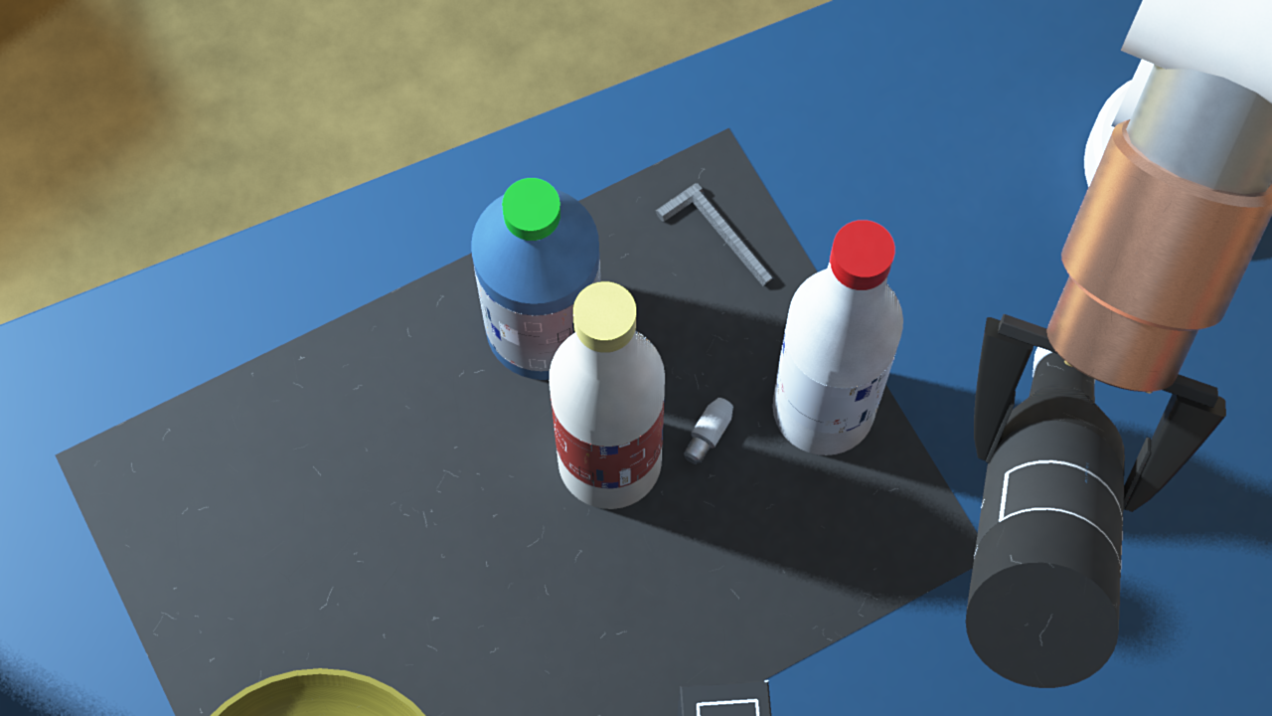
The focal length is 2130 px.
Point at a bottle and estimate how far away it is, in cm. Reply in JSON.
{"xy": [1050, 536], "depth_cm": 84.9}
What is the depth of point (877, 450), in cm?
123.4
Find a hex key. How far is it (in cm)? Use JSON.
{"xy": [720, 228], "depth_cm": 127.5}
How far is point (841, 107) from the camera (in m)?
1.312
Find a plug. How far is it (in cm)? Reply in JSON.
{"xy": [709, 430], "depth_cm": 122.2}
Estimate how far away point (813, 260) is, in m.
1.277
